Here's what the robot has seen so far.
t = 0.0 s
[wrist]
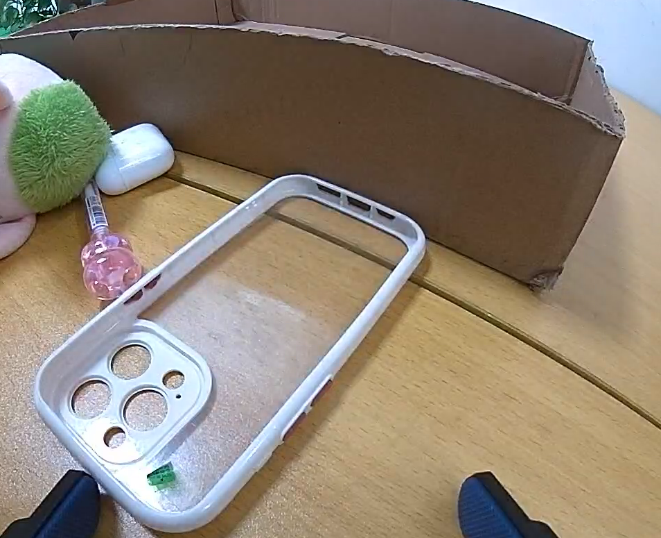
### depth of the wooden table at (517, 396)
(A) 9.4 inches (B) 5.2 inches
B

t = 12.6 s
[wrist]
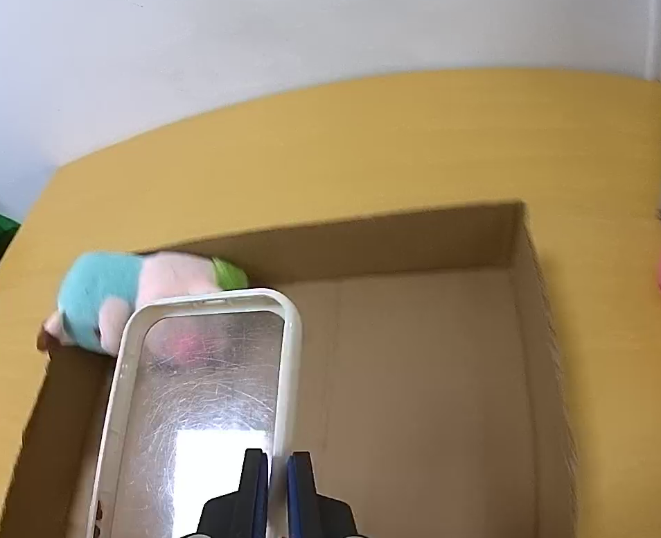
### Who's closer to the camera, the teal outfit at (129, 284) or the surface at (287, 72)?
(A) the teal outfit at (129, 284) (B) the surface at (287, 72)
A

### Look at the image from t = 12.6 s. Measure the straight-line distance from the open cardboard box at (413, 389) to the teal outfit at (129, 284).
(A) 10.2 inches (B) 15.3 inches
A

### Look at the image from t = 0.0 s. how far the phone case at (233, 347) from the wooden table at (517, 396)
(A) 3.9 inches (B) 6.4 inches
A

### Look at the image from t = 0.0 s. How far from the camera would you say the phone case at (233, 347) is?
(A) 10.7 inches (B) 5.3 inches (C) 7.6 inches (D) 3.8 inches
B

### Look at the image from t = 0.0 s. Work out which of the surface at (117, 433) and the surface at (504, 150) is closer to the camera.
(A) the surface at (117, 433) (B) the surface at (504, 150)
A

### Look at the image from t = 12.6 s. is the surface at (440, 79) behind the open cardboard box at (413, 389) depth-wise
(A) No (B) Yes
B

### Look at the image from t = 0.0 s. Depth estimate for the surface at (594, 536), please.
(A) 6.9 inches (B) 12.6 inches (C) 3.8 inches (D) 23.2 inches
C

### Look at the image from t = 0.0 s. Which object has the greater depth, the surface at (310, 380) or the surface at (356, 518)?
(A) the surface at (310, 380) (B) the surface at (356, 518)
A

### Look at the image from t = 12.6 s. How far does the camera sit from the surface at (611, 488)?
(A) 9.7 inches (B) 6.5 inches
A

